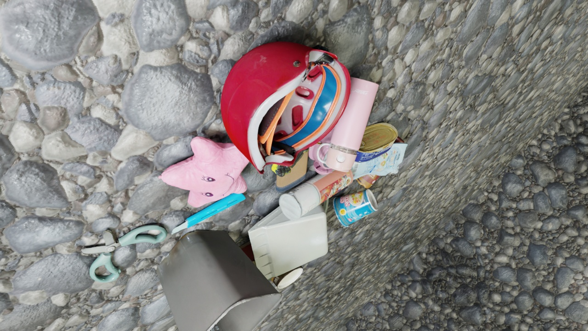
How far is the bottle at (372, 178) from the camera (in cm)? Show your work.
Edge pixels: (403, 141), (361, 185)
True size parallel to the image plane: about 18.1 cm
Apparent size = sqrt((403 - 361)^2 + (185 - 141)^2) = 61 px
Focal length: about 420 px
Distance = focal length * true size / apparent size = 420 * 18.1 / 61 = 124.6 cm
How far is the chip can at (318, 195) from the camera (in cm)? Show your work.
Edge pixels: (282, 211), (351, 172)
True size parallel to the image plane: about 20.2 cm
Apparent size = sqrt((351 - 282)^2 + (211 - 172)^2) = 79 px
Distance = focal length * true size / apparent size = 420 * 20.2 / 79 = 107.4 cm
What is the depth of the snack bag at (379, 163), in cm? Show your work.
Edge pixels: (352, 172), (407, 145)
True size parallel to the image plane: about 17.1 cm
Apparent size = sqrt((407 - 352)^2 + (172 - 145)^2) = 61 px
Distance = focal length * true size / apparent size = 420 * 17.1 / 61 = 117.7 cm
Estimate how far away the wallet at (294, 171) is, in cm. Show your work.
Edge pixels: (276, 188), (308, 159)
True size parallel to the image plane: about 10.2 cm
Apparent size = sqrt((308 - 276)^2 + (188 - 159)^2) = 43 px
Distance = focal length * true size / apparent size = 420 * 10.2 / 43 = 99.6 cm
